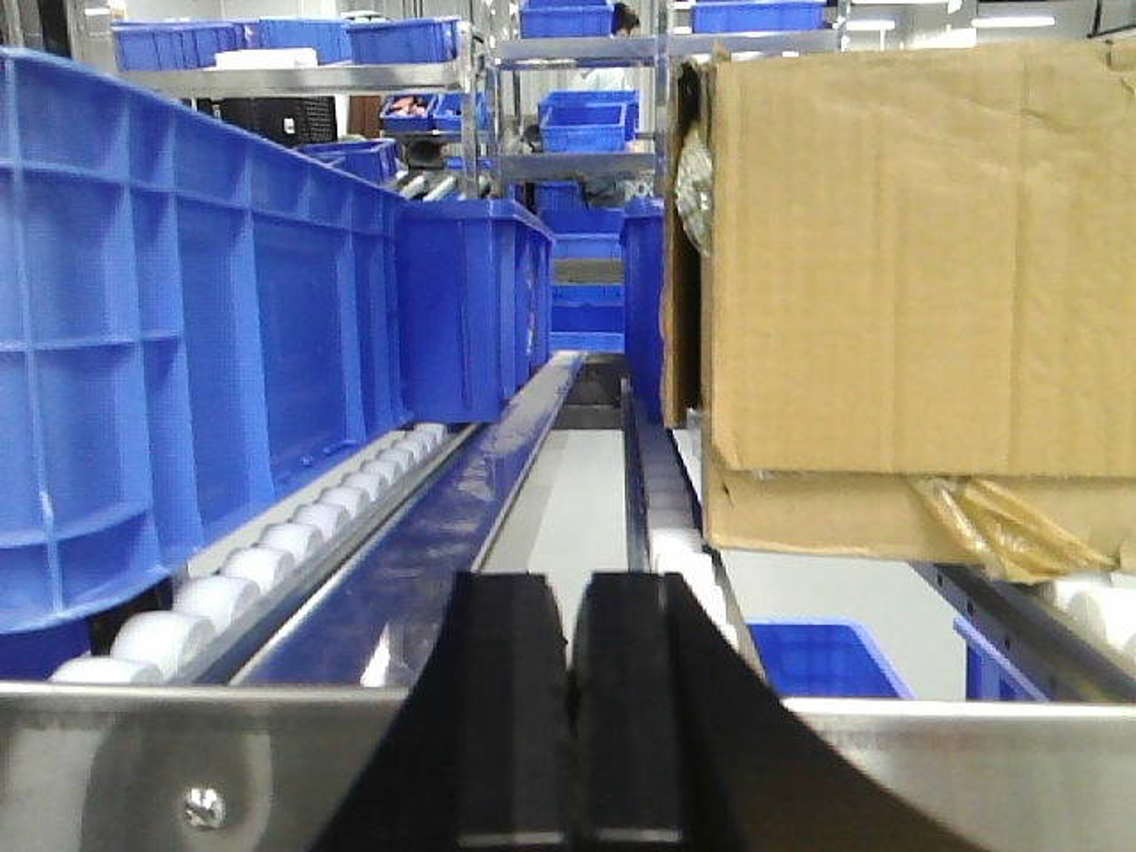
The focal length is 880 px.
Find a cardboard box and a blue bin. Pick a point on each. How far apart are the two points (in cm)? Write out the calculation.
Cardboard box: pixel (906, 283), depth ≈ 33.5 cm
Blue bin: pixel (180, 320), depth ≈ 31.4 cm
Offset in the image plane ≈ 26.5 cm
Depth offset = 33.5 - 31.4 = 2.1 cm
Total distance = √(offset in the image plane² + depth offset²) = √(26.5² + 2.1²) = 26.6 cm
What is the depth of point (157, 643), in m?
0.276
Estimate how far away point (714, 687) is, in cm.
8.6
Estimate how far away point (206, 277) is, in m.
0.343
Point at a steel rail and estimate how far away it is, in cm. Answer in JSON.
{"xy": [160, 753], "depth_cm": 21.2}
